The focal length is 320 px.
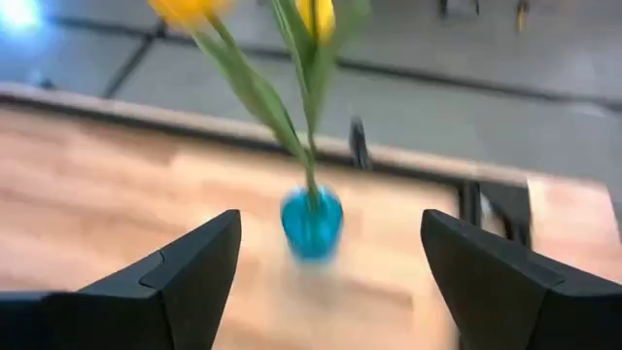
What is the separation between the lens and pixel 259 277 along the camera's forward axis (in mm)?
371

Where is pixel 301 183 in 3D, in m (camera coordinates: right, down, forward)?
(-0.010, 0.015, 0.429)

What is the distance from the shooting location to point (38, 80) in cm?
176.1

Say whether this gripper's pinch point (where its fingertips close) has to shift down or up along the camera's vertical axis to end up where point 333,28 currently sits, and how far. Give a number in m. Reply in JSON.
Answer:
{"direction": "up", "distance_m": 0.108}

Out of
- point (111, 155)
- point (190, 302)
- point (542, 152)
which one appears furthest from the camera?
point (542, 152)

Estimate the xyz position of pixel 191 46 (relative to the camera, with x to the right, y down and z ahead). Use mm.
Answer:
(-687, -734, 1840)

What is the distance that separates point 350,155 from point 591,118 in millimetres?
1664

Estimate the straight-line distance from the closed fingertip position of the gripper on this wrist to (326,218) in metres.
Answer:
0.20

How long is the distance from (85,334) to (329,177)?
0.40 metres

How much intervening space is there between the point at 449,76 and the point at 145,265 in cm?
183.7

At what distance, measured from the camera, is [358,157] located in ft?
1.38

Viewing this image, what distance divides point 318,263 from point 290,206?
93 millimetres

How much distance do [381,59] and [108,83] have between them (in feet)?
4.94

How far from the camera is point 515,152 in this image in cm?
141.1

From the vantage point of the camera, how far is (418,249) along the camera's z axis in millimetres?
378

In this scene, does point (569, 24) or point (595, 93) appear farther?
point (569, 24)

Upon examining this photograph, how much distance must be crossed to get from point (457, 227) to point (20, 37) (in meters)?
2.75

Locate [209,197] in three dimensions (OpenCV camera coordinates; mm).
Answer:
(-134, 35, 424)

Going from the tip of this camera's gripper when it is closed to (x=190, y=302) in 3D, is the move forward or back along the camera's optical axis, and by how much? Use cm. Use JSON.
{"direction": "back", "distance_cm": 4.1}

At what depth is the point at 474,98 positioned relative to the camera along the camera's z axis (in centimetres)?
157.1

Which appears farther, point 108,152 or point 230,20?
point 230,20

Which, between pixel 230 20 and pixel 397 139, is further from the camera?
pixel 230 20

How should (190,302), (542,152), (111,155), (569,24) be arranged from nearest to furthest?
(190,302)
(111,155)
(542,152)
(569,24)

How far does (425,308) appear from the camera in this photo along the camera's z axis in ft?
1.13

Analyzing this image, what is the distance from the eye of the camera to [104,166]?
0.46 metres

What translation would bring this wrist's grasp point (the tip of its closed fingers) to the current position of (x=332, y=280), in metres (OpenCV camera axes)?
(0.016, 0.107, 0.256)

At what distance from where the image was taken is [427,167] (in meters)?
0.41
